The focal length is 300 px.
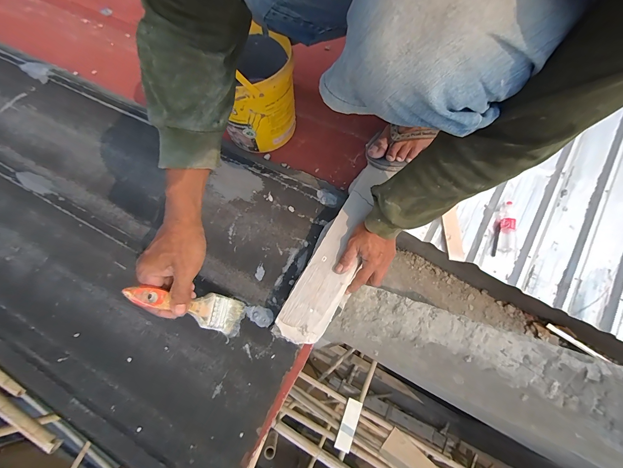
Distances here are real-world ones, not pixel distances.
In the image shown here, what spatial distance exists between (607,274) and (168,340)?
216.4 centimetres

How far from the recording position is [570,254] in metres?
1.669

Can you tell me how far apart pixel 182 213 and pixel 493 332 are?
1.231m

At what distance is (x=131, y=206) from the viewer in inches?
24.97

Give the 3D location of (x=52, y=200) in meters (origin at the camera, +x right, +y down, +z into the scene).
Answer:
(-0.542, -0.071, 0.618)

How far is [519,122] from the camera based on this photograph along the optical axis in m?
0.278

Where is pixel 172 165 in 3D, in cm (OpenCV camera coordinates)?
(-16.2, -8.0, 34.5)

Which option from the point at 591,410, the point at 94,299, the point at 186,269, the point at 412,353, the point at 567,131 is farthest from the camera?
the point at 412,353

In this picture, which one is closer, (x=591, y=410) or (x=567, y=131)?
(x=567, y=131)

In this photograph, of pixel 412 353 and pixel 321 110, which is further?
pixel 412 353

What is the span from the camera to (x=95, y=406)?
48.4cm

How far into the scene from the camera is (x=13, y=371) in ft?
1.686

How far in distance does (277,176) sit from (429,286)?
1652mm

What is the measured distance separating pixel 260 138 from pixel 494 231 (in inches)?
62.59

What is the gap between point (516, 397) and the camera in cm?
101.9

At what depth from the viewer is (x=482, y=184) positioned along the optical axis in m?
0.350

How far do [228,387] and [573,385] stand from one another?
111.7 centimetres

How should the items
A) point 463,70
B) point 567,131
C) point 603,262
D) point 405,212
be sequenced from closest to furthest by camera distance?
point 463,70 → point 567,131 → point 405,212 → point 603,262

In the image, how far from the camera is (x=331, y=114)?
72.4 centimetres

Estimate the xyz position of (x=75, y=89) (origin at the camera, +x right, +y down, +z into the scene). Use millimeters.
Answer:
(-589, -360, 737)

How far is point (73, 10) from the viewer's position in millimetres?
880

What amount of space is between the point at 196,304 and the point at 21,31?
4.271 ft

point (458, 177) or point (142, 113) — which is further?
point (142, 113)
